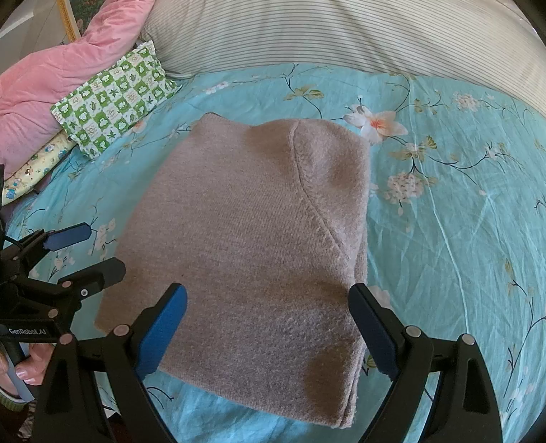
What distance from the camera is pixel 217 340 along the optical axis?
0.127m

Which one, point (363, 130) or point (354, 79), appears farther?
point (354, 79)

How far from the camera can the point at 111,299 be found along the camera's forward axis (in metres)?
0.144

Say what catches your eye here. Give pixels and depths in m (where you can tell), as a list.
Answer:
- pink quilt (43, 92)
- bedspread (448, 221): 0.173 m
- green checked pillow (114, 95): 0.408 m

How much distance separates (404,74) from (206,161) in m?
0.488

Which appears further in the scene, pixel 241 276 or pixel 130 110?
pixel 130 110

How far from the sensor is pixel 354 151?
0.645ft

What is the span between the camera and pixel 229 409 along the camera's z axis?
0.408 feet

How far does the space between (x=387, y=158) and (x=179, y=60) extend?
64.9 centimetres

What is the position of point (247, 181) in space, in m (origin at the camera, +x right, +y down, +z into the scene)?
(-0.022, -0.034, 0.186)

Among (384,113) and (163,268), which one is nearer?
(163,268)

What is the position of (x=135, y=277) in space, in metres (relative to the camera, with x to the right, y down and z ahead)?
(-0.111, 0.046, 0.152)

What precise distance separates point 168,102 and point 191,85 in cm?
8.2

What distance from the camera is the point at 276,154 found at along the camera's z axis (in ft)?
0.687

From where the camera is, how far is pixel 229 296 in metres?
0.138

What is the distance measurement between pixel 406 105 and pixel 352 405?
1.422 ft

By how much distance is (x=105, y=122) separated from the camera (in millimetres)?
410

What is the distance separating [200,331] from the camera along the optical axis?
0.429 ft
